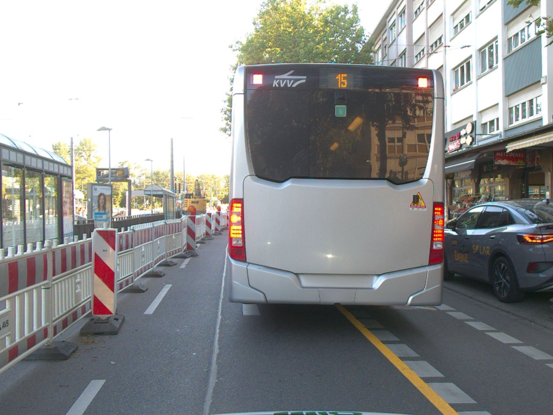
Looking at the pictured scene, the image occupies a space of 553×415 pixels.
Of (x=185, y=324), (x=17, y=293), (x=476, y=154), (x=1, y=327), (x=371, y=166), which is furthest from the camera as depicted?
(x=476, y=154)

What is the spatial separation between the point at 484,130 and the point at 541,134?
1043 cm

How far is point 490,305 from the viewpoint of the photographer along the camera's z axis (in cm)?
878

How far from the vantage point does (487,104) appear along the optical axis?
25.2m

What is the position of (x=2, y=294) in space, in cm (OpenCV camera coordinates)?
(-219, 67, 453)

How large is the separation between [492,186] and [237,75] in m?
21.3

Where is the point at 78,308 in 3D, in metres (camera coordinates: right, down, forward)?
(-2.35, 1.14, 6.69)

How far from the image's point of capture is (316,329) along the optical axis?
6.51 metres

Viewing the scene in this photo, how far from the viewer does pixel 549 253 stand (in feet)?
27.1

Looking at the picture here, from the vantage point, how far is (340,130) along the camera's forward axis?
6.25 meters

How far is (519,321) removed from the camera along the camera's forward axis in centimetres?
768

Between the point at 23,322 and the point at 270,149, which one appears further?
the point at 270,149

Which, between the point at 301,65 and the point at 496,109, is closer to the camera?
the point at 301,65

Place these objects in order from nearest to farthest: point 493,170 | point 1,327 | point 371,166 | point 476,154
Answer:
point 1,327
point 371,166
point 476,154
point 493,170

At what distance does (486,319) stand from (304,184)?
3.46 meters

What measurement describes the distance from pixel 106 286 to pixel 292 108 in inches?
122

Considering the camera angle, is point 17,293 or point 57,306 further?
point 57,306

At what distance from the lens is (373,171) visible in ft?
20.7

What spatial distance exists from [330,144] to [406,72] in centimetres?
119

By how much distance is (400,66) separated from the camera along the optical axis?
21.2 ft

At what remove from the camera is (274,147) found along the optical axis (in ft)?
20.6

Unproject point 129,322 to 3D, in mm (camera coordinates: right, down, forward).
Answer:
(-1912, 1419, 7310)

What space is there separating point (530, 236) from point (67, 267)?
6636 millimetres
